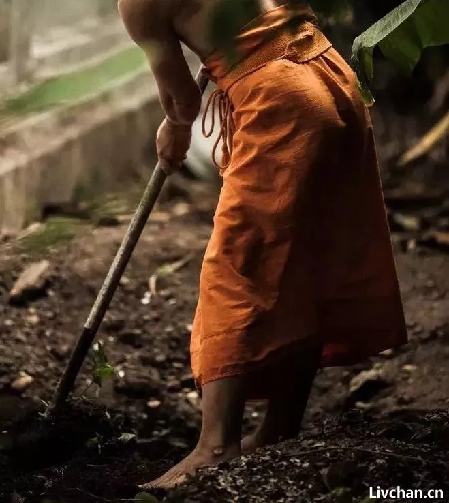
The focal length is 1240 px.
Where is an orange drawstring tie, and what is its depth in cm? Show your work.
Position in the image: (224, 126)
Opposite edges: (217, 88), (222, 173)
Size in pixels = √((222 - 217)² + (173 - 88)²) = 85 px
Real size ≈ 18.4 cm
Distance from the camera = focal length · real size / size in pixels = 1240 · 18.4 / 85 = 268.4 cm
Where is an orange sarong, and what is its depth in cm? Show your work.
Position in the image: (294, 214)
Opposite edges: (264, 397), (283, 7)
Size in pixels = √((283 - 264)² + (397 - 7)²) = 390 px
Real size ≈ 82.1 cm
Distance from the camera = focal length · real size / size in pixels = 1240 · 82.1 / 390 = 261.0 cm
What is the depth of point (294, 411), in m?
2.879
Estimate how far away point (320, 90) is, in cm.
257.6
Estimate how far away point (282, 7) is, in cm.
240.5
